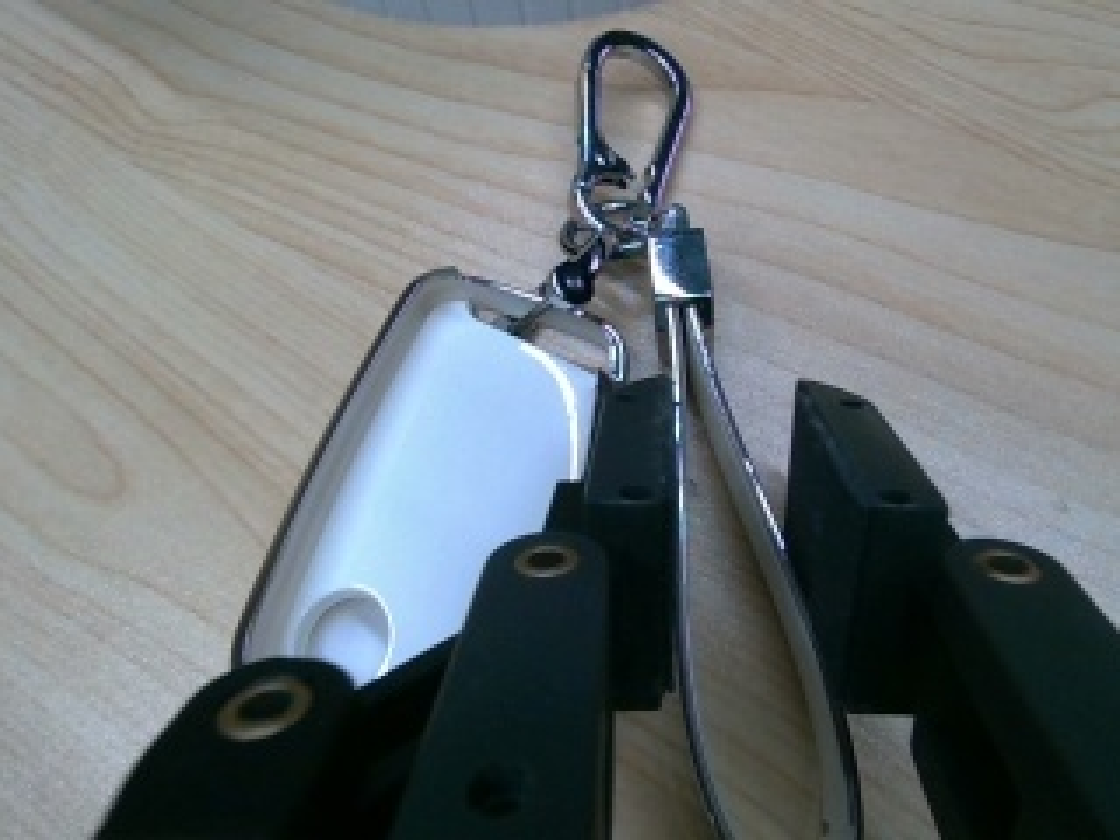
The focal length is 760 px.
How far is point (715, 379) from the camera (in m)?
0.106
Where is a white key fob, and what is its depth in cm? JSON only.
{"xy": [456, 432], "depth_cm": 11.9}
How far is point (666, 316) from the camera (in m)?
0.104
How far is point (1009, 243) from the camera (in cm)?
13.2
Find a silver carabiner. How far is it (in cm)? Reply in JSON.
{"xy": [617, 215], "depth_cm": 13.2}
